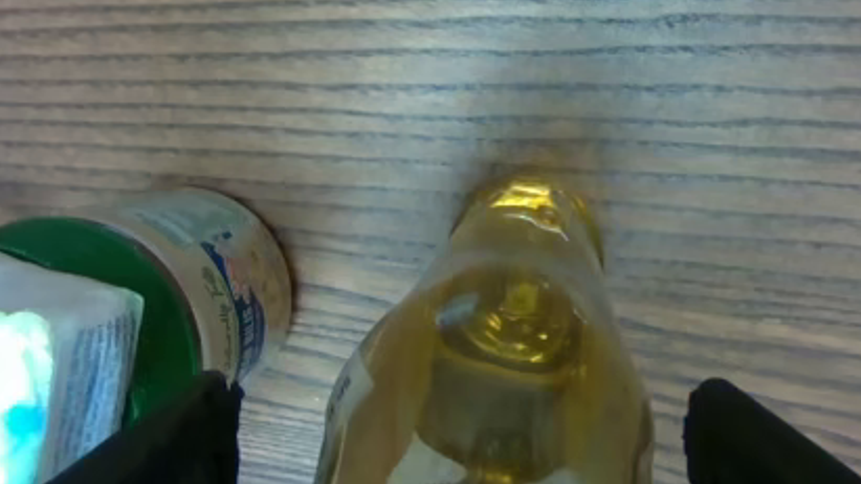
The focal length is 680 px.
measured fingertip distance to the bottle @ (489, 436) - 2cm
